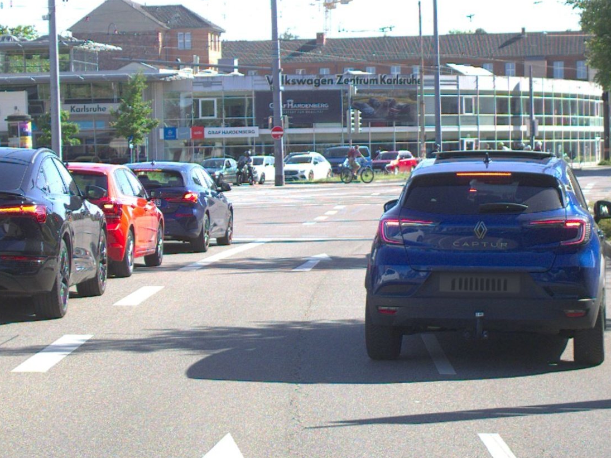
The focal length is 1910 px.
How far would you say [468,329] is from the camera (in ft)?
45.9

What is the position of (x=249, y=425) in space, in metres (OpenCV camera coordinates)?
(-0.32, 1.13, 11.06)

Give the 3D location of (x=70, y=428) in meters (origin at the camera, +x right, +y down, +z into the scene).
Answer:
(-1.35, 1.14, 10.92)

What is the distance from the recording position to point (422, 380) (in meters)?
13.4

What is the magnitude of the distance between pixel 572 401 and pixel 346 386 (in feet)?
5.21

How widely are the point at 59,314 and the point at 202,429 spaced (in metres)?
7.28

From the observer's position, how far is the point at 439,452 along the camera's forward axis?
10.1m

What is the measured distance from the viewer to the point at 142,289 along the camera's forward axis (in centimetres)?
2187

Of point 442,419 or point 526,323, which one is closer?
point 442,419

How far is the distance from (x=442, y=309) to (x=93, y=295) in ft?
25.9

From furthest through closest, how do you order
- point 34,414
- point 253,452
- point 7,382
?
point 7,382, point 34,414, point 253,452

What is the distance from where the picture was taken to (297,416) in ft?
37.9

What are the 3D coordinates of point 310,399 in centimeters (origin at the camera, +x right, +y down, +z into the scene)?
(3, 109, 1234)

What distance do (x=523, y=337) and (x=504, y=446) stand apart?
3.98m

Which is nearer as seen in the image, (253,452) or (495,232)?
(253,452)

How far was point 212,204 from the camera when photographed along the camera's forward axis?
30262 mm

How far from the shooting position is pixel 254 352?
49.9 feet

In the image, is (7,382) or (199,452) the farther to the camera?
(7,382)

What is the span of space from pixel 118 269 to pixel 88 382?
7931 millimetres

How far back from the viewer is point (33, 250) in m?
17.2

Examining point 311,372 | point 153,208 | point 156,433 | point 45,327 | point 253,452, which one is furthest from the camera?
point 153,208

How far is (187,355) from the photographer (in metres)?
14.9

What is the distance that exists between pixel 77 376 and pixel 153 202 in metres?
11.4
